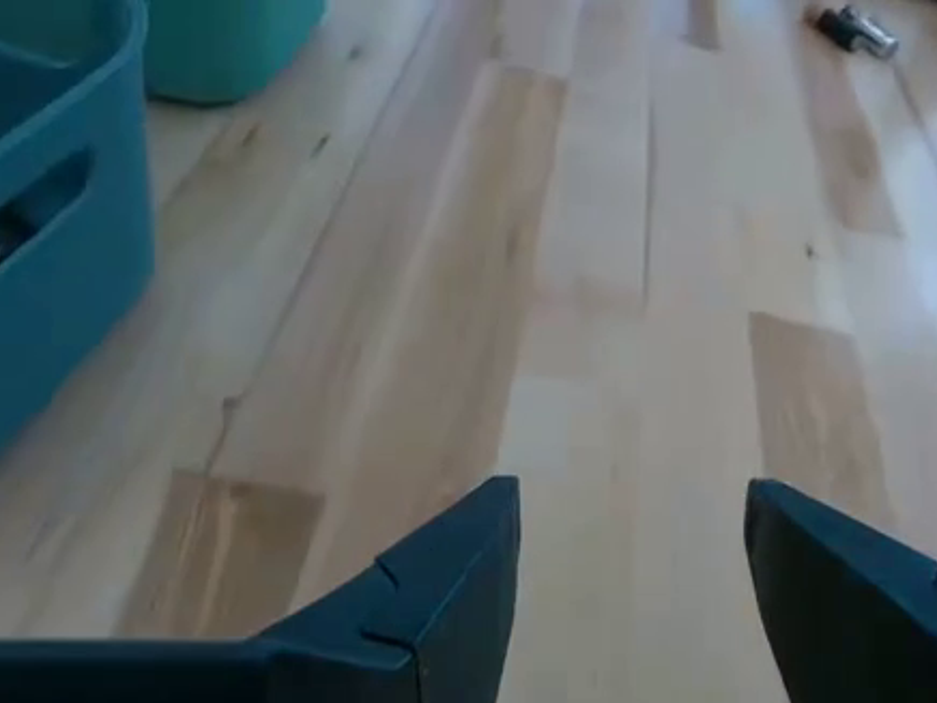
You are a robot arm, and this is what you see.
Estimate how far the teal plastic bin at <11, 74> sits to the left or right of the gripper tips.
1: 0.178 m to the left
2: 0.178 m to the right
1

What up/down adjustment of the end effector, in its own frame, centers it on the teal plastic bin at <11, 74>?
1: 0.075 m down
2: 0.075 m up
2

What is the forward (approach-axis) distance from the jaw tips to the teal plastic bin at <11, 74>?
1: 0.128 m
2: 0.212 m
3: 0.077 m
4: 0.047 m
1

